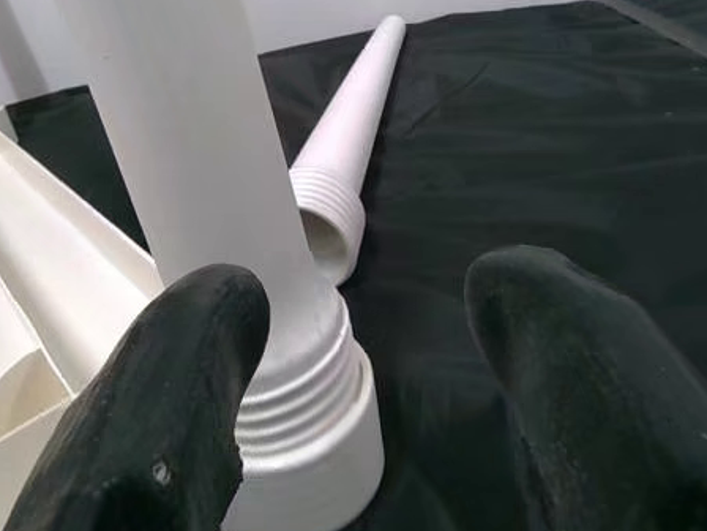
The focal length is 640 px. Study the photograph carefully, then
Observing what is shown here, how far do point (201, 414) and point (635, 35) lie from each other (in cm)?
49.4

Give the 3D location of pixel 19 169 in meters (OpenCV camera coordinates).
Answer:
(-0.229, -0.065, 0.418)

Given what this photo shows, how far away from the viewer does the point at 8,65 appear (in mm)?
627

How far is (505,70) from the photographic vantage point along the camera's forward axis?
1.467 ft

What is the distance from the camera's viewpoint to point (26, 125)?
0.550 metres

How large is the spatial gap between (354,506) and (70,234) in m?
0.246

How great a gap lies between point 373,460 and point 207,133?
0.099 metres

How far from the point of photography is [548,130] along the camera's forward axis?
0.352 m

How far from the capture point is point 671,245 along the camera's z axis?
24.7 centimetres

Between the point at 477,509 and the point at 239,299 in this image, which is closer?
the point at 239,299

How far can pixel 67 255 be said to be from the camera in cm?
32.8

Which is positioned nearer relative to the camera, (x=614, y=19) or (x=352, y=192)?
(x=352, y=192)

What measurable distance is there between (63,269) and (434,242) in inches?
7.42

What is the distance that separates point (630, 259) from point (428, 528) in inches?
5.35

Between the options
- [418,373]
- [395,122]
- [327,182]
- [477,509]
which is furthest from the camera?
[395,122]

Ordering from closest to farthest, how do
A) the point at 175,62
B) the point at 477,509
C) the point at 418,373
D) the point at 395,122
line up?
the point at 175,62 → the point at 477,509 → the point at 418,373 → the point at 395,122

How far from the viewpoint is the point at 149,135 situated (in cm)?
12.7

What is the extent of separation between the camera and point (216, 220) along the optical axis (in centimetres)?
13.5

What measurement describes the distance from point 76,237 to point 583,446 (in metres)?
0.323

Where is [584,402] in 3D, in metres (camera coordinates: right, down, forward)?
(0.025, 0.015, 0.071)

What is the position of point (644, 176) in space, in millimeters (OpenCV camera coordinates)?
(132, -41, 293)

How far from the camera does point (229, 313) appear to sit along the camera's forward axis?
86mm

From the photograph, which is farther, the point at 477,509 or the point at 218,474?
the point at 477,509
